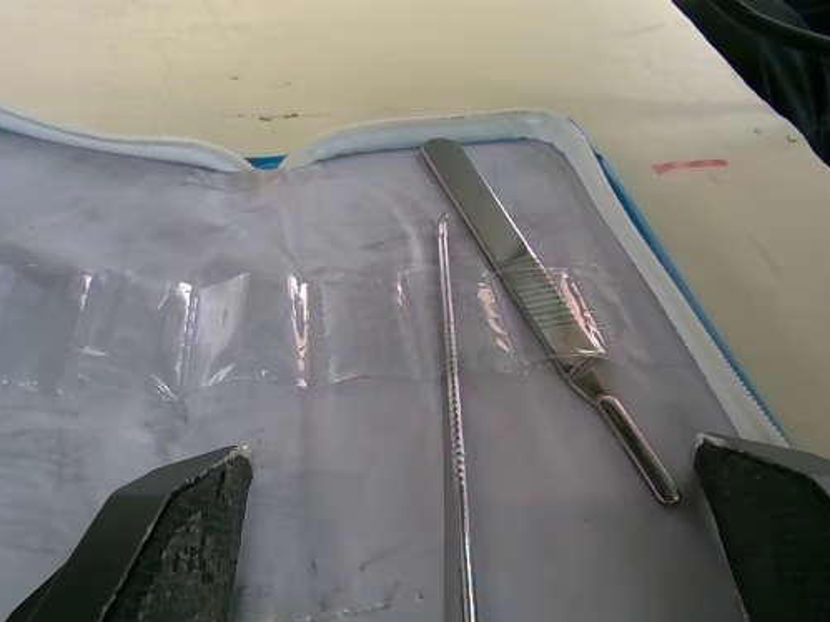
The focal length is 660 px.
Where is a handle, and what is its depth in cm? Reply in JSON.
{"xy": [616, 416], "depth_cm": 10.8}
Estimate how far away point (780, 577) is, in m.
0.075
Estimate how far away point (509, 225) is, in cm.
14.8
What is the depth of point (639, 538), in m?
0.095
